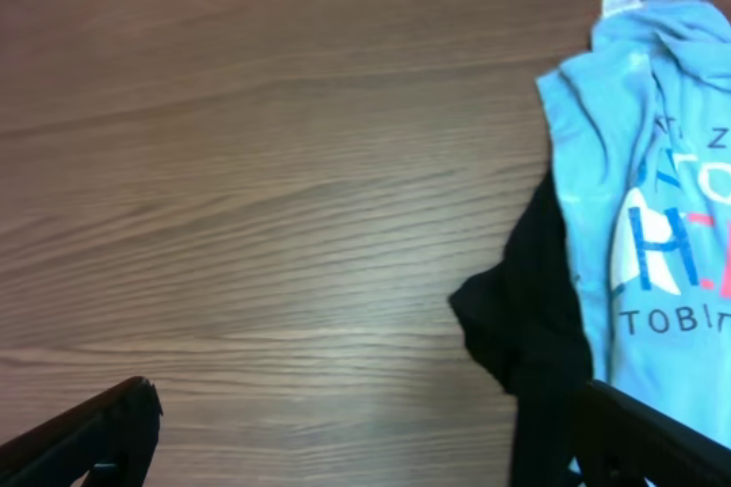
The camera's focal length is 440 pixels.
**Looking through the wrist camera, do I go up or down to face the light blue T-shirt near (672, 106) head-on?**
up

**Give the along-axis distance from the fingertip plane to the light blue T-shirt near (672, 106).**
0.247m

**How much lateral travel brings the tool tip in line with the light blue T-shirt near (672, 106)?**
right 0.215m

